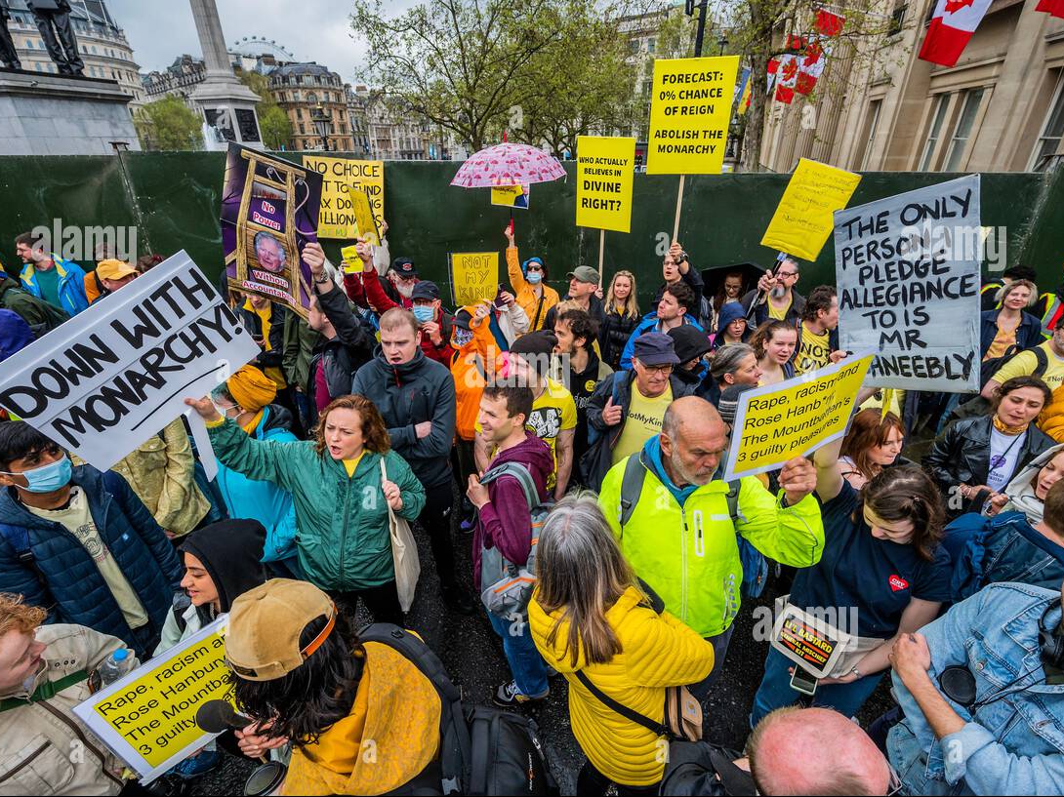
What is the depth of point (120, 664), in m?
2.203
